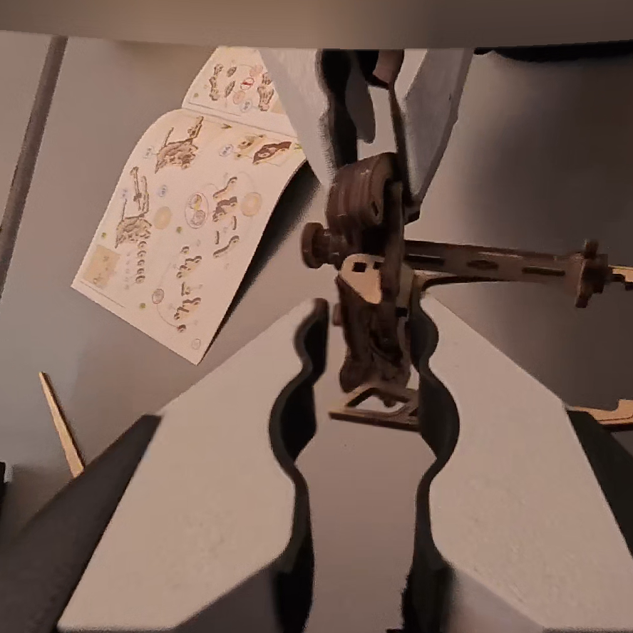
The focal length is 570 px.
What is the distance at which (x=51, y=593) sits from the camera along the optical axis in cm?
6.9

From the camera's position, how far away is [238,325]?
334mm

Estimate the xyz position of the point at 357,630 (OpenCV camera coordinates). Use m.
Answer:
(0.018, 0.135, 0.236)

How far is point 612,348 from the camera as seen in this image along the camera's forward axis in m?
0.23

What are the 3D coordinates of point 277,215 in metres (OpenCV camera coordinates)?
(-0.021, -0.058, 0.353)

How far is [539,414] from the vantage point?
90mm

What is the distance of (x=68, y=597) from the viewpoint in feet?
0.23

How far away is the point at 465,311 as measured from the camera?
0.882 feet

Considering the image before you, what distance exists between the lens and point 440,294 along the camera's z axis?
279 millimetres

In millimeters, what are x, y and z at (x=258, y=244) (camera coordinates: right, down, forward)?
(-32, -41, 351)

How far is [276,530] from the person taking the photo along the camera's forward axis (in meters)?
0.07

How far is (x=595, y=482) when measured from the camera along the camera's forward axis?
77 mm
